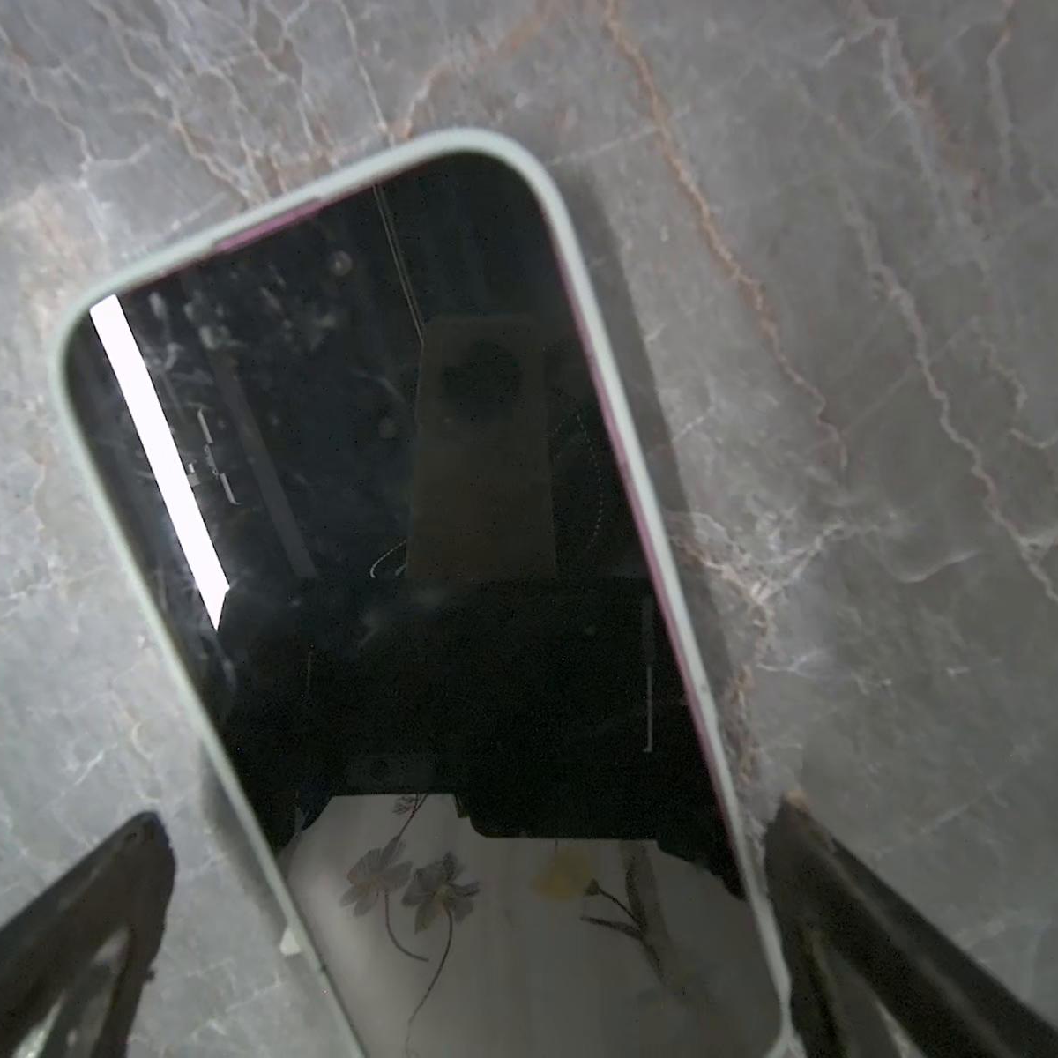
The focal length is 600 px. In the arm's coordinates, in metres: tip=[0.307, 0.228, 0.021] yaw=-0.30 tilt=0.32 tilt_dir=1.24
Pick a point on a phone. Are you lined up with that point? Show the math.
Phone: at (345, 387)
Spot straight below the gripper: (456, 816)
Gap right in the image ≈ -0.016 m
Gap up in the image ≈ 0.067 m
Image right, in the arm's axes = (cos(yaw), sin(yaw)) = (cos(-0.30), sin(-0.30)) = (0.955, -0.296)
Image up, in the arm's axes = (-sin(yaw), cos(yaw)) = (0.296, 0.955)
Move = gap right * image right + gap up * image up = -0.016 * (0.955, -0.296) + 0.067 * (0.296, 0.955) = (0.005, 0.069) m
Goal = tip + move = (0.307, 0.228) + (0.005, 0.069) = (0.312, 0.297) m
Distance to move = sqrt(0.005^2 + 0.069^2) = 0.069 m
Lined up (within 0.02 m)? 0.069 >= 0.02, so no
